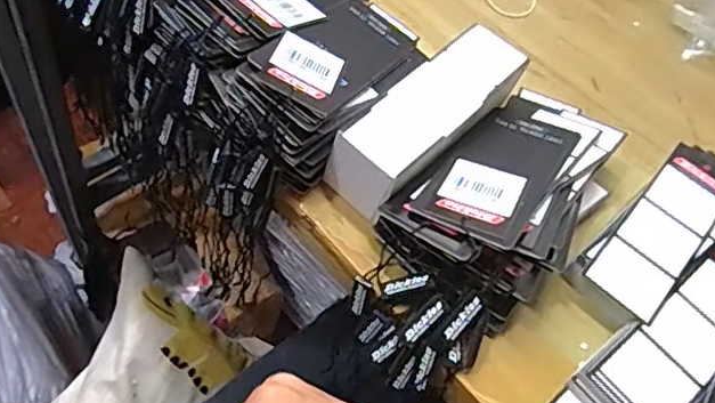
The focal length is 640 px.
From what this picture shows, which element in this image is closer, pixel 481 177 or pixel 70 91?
pixel 481 177

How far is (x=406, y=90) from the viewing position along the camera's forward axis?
0.340 m

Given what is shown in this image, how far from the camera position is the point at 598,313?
0.343 metres

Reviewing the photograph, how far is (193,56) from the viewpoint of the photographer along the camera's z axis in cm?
32.8

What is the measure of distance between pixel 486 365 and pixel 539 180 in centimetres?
9.4

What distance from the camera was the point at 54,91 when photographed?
70.6cm

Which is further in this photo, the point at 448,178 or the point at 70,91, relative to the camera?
the point at 70,91

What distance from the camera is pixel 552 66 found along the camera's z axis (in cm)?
43.8

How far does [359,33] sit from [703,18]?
0.261 meters

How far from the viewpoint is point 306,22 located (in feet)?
1.152

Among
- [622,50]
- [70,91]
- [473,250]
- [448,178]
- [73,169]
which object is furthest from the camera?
[73,169]

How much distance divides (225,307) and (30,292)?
301 millimetres

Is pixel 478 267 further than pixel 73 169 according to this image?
No

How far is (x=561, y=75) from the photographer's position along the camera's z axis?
43.4 cm

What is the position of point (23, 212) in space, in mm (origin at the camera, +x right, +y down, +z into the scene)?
(-679, 23, 1232)

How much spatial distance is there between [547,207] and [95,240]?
76.5 cm

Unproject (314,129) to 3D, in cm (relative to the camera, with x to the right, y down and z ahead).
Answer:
(-2.2, -3.5, 31.0)

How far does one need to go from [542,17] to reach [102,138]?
573 millimetres

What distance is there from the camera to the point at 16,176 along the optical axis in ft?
4.094

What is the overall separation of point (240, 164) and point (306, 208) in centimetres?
4.3

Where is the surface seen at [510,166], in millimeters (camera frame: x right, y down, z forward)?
(76, -18, 340)

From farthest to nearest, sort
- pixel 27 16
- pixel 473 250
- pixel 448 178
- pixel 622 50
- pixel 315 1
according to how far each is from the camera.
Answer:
pixel 27 16
pixel 622 50
pixel 315 1
pixel 448 178
pixel 473 250

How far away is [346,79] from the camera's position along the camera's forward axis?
33.5 centimetres
